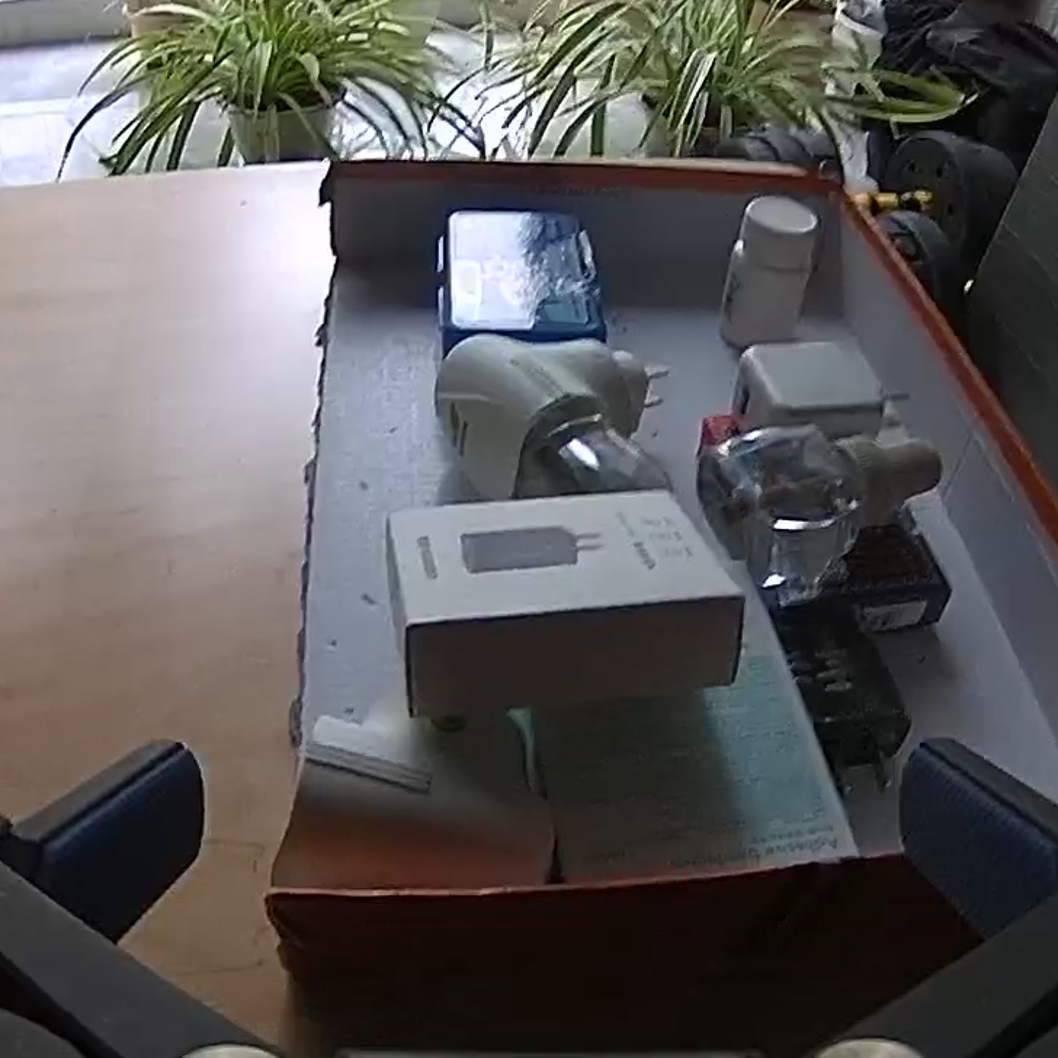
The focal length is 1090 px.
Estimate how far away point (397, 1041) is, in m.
0.224
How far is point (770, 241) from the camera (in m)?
0.402
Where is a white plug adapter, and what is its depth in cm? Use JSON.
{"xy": [525, 412], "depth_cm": 31.1}
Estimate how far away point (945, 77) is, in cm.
130.6
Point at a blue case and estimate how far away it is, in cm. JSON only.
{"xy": [521, 271], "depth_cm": 40.1}
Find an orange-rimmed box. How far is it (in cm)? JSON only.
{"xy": [1026, 513], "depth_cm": 32.3}
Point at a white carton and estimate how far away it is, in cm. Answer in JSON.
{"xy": [568, 605], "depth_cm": 23.0}
